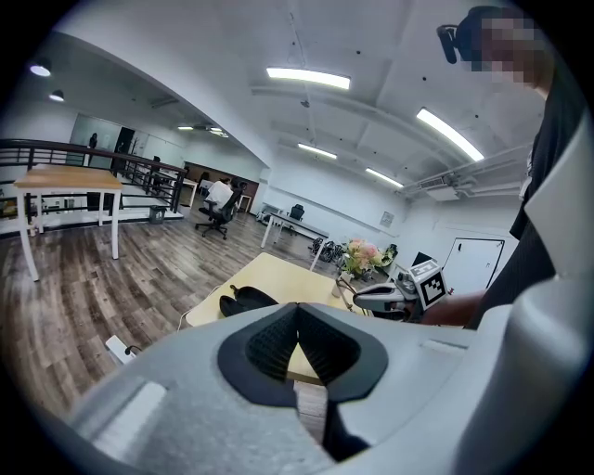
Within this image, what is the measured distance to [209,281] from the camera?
1.353 m

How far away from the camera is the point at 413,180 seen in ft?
12.198

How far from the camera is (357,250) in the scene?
0.534 metres

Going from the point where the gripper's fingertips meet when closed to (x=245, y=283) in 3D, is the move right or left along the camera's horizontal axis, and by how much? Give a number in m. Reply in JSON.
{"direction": "left", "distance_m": 0.200}

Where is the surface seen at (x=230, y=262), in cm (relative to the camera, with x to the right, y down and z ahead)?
(-97.5, 38.3, 192.2)

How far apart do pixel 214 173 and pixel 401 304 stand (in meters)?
7.236

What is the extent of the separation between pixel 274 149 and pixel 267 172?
970mm

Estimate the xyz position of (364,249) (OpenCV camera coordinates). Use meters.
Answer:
(0.265, 0.052, 0.519)

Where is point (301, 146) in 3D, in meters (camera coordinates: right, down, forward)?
(0.126, -2.800, 3.904)

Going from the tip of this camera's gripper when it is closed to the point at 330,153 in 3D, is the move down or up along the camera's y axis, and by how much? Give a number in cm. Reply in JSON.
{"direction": "up", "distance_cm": 252.8}

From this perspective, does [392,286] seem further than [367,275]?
No

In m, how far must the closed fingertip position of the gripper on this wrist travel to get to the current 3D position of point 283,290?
0.475

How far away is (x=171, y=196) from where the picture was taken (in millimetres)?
2448

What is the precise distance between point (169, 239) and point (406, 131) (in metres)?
4.845

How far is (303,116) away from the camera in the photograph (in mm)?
3246

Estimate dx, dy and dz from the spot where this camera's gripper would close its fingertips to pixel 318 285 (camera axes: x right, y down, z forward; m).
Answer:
(0.106, 0.206, 0.597)

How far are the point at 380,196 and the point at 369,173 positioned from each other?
3.341 ft

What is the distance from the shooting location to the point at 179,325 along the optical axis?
2.387ft

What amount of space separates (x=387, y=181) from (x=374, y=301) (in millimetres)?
5840

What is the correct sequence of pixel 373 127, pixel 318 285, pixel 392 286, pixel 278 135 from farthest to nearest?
pixel 278 135, pixel 373 127, pixel 318 285, pixel 392 286

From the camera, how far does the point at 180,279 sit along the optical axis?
1.156 meters

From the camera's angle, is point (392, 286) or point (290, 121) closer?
point (392, 286)

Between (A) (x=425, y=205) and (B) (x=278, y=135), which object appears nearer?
(A) (x=425, y=205)

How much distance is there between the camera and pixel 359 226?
5.293 metres

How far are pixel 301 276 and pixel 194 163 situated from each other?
7.881 meters

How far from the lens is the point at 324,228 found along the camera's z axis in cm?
549.3

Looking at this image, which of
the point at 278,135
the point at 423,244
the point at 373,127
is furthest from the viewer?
the point at 278,135
